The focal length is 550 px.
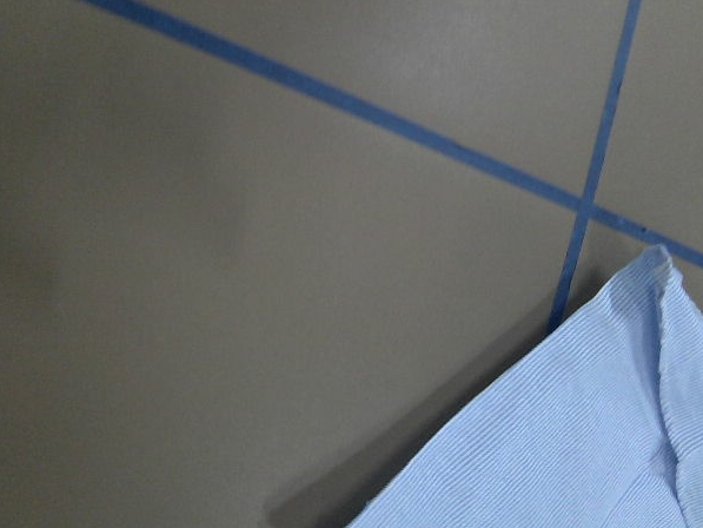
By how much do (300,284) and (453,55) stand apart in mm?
134

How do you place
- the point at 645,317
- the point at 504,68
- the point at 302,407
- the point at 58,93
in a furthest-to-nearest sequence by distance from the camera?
the point at 645,317 > the point at 504,68 > the point at 302,407 > the point at 58,93

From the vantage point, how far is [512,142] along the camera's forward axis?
0.929ft

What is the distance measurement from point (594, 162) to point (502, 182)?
0.206ft

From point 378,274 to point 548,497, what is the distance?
0.15 meters

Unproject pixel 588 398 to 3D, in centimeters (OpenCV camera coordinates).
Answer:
(12.8, 7.3, 29.5)

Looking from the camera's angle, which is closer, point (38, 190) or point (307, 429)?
point (38, 190)

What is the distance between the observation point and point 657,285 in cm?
31.0

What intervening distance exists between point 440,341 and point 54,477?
0.584 ft

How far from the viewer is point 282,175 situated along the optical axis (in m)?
0.24

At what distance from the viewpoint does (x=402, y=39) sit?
25.7cm

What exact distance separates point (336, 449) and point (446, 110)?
170 mm

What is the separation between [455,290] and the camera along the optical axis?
27.6 cm

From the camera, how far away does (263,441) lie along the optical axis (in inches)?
9.45

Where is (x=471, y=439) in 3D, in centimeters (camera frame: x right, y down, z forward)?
(5.9, 8.6, 26.9)

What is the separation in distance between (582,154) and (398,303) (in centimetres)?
13.5

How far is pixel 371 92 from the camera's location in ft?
0.83

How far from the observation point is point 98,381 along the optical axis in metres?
0.22

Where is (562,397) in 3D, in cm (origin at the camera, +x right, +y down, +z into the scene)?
(11.2, 7.1, 28.9)

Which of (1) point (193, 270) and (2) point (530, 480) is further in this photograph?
(2) point (530, 480)

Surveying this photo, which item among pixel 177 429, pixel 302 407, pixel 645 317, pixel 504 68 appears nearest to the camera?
pixel 177 429

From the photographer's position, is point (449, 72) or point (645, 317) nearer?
point (449, 72)

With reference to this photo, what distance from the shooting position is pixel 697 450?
329mm
